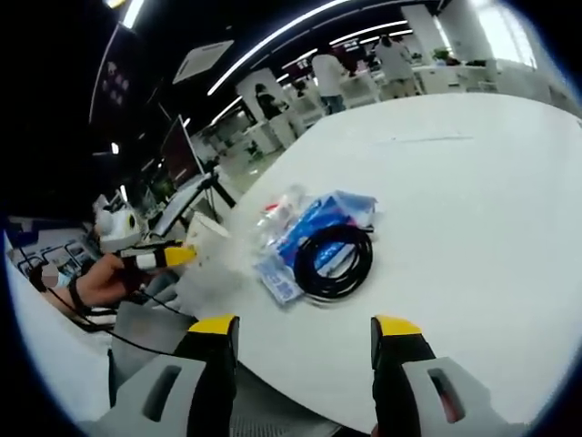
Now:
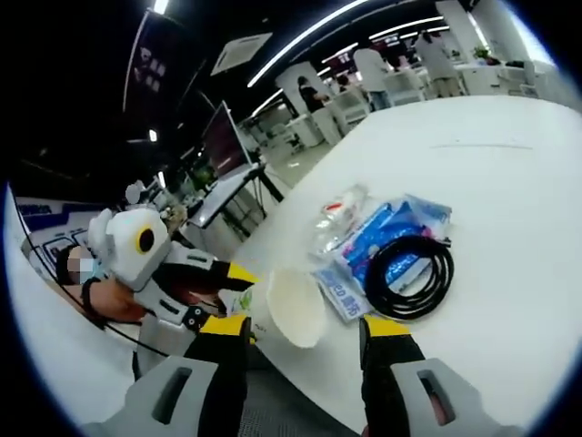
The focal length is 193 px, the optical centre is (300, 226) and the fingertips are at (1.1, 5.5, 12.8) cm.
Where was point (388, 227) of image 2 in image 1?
[316, 220]
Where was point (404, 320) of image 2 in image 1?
[330, 299]
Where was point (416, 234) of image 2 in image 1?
[341, 224]
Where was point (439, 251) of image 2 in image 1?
[361, 237]
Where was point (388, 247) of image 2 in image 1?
[314, 237]
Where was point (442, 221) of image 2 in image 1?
[366, 211]
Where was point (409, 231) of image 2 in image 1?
[335, 222]
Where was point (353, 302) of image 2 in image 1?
[287, 287]
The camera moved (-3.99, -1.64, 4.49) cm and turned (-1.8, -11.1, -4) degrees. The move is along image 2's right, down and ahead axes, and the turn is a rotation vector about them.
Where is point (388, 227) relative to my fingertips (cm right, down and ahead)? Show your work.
In image 1: (316, 220)
Lens distortion: too large to triangulate
Estimated depth ~ 25.4 cm
Right of the camera ~ 12.5 cm
Down from the camera ~ 0.0 cm
Offset = (right, down, depth) - fingertips = (12.5, 0.0, 25.4) - (1.1, 5.5, 12.8) = (11.4, -5.5, 12.6) cm
Is that point where the fingertips would close? no
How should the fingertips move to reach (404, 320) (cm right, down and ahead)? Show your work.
In image 1: (330, 299)
Lens distortion: too large to triangulate
Estimated depth ~ 17.6 cm
Right of the camera ~ 11.7 cm
Down from the camera ~ 10.5 cm
Offset = (right, down, depth) - fingertips = (11.7, 10.5, 17.6) - (1.1, 5.5, 12.8) = (10.6, 5.0, 4.8) cm
Is that point where the fingertips would close? no
